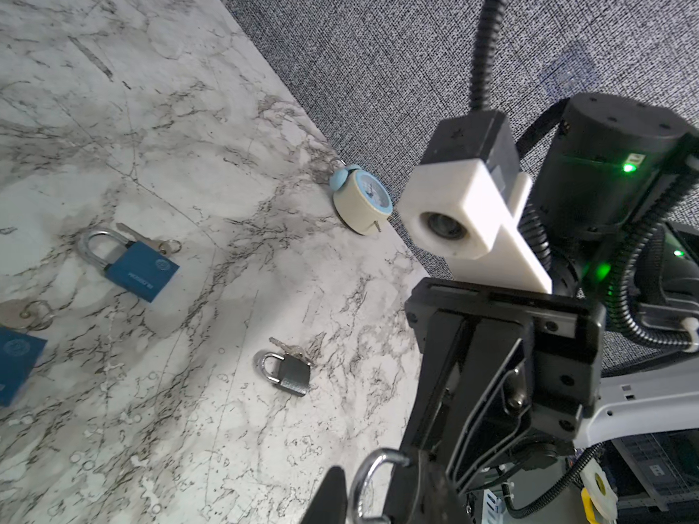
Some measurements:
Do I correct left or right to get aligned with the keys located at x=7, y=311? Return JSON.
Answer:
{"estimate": "left"}
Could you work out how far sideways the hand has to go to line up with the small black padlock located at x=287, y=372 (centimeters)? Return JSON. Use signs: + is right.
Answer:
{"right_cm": -8.8}
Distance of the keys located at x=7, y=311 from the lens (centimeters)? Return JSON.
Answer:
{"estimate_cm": 20.1}
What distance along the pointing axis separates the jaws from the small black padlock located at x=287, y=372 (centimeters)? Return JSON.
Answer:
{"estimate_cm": 18.6}
